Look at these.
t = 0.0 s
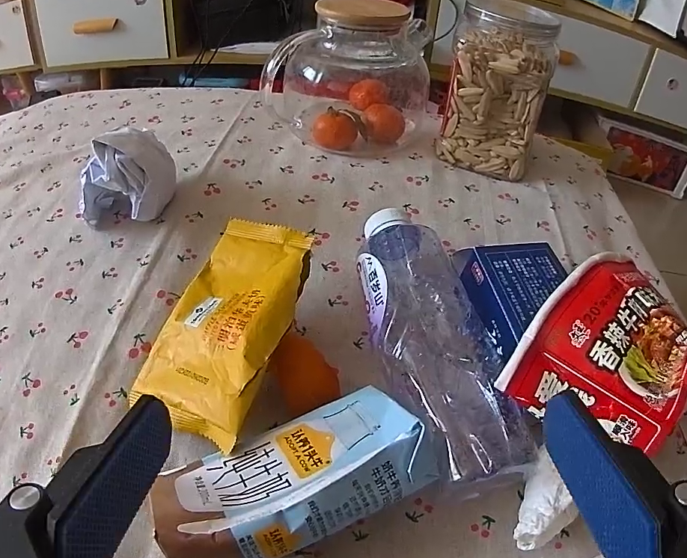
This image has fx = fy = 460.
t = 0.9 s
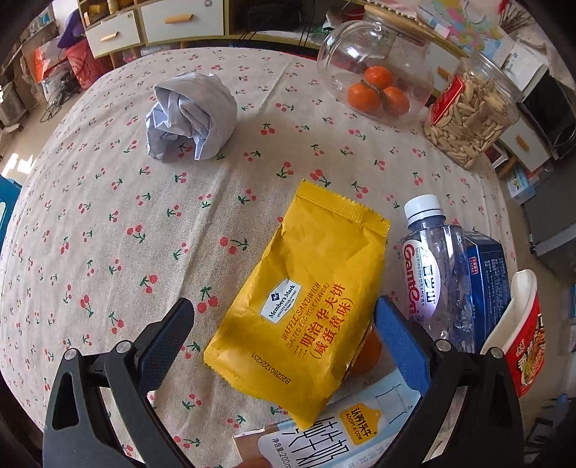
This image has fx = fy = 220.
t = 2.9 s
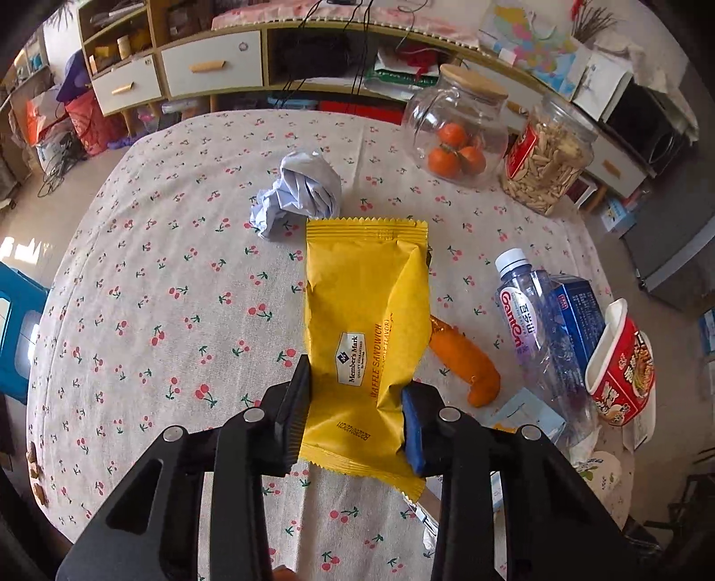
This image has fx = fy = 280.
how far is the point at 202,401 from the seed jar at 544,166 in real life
Approximately 42.6 cm
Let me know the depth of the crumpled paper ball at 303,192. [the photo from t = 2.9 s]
Approximately 17.9 cm
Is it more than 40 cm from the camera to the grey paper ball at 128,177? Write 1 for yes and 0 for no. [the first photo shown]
0
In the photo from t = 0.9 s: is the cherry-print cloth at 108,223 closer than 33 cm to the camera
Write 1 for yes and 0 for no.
1
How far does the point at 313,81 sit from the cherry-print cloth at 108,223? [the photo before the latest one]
Approximately 27.5 cm
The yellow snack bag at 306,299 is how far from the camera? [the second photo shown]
Approximately 10.7 cm
